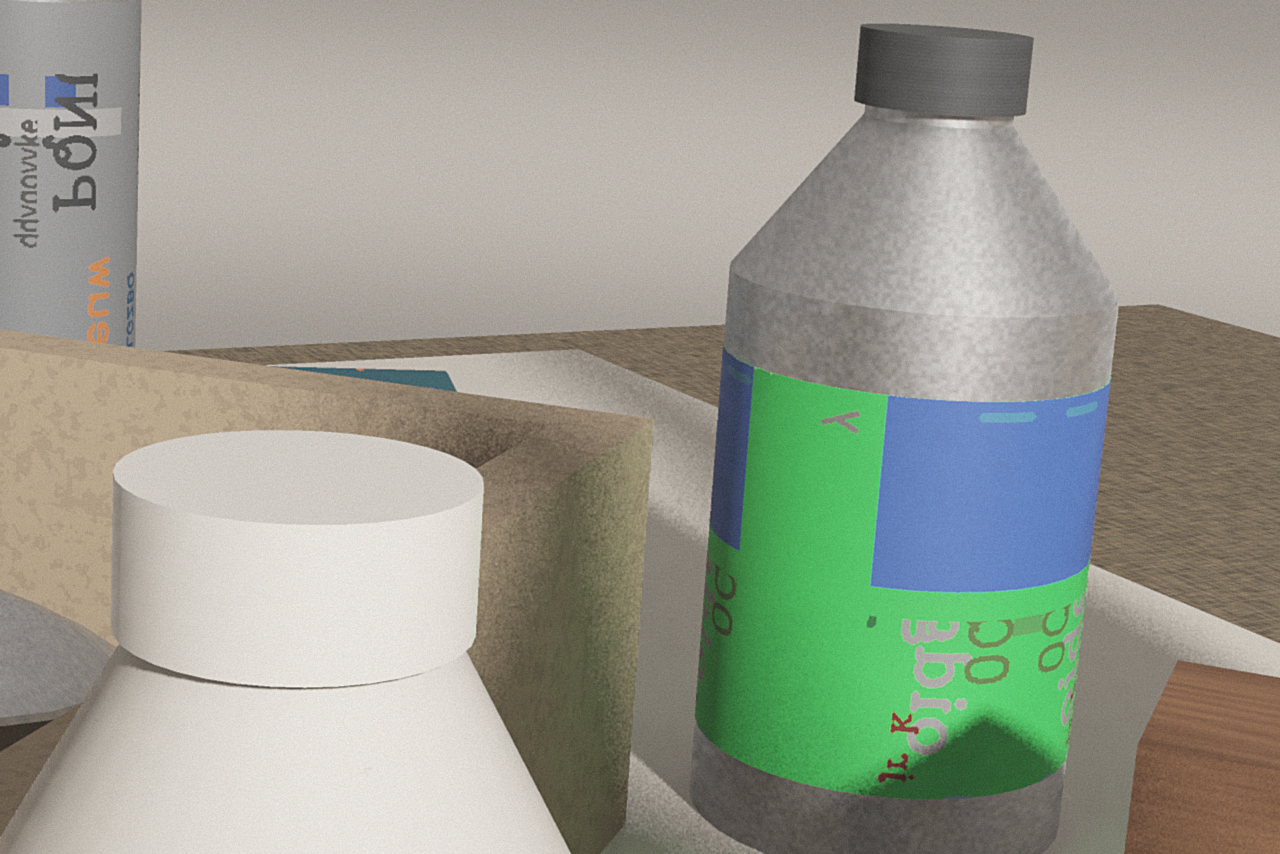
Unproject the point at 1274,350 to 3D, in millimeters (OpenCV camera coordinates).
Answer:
(1566, -189, 5875)

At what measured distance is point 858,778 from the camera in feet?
1.341

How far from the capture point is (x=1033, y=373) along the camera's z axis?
15.58 inches

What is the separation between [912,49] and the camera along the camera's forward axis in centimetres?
40.1

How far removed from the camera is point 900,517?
398 millimetres

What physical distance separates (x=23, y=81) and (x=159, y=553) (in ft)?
1.223

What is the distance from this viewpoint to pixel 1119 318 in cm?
617.1

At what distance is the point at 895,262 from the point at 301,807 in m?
0.229

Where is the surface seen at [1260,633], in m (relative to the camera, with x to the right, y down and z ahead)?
(0.934, 0.311, 3.583)

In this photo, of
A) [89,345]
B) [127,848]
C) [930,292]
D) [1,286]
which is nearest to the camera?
[127,848]

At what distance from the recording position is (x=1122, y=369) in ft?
18.075

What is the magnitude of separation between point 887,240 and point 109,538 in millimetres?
151

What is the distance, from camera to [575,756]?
0.392 m

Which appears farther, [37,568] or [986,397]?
[37,568]

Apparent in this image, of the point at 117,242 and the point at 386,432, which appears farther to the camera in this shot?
the point at 117,242

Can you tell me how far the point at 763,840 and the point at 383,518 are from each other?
24.8cm

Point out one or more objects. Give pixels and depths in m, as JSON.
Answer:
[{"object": "bottle", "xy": [905, 478], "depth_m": 0.396}]

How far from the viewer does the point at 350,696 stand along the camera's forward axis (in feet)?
0.611
